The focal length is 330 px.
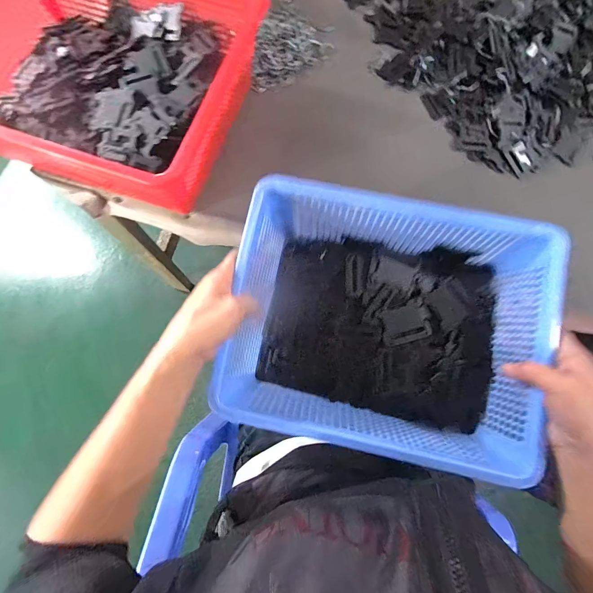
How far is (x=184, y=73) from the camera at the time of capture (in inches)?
17.16

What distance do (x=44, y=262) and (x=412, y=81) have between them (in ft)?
4.84

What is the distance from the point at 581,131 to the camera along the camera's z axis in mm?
523

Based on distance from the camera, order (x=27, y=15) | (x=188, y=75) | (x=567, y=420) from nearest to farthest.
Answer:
(x=567, y=420) < (x=188, y=75) < (x=27, y=15)

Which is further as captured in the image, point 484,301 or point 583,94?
point 583,94

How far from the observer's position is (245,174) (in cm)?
53.0

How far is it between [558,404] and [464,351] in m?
0.10

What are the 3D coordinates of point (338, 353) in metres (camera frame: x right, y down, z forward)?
(0.048, 0.065, 0.377)

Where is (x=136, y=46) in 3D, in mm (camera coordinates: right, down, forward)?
(-216, -339, 444)

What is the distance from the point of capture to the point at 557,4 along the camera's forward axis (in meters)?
0.56

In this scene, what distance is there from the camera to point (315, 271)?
1.273 feet

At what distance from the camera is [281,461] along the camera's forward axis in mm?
439

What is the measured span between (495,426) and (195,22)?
24.86 inches

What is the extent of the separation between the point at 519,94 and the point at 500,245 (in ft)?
1.14

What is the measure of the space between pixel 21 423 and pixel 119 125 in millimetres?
1146

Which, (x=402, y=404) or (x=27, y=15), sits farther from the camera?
(x=27, y=15)

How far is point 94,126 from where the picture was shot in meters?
0.42

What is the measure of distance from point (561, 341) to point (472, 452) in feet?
0.42

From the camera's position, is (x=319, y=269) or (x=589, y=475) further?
(x=319, y=269)

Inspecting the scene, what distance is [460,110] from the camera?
1.701 ft

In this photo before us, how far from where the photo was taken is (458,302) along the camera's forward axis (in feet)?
1.18

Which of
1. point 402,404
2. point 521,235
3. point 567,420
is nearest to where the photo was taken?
point 567,420

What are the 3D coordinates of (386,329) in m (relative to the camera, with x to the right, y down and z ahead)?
(0.099, 0.036, 0.361)
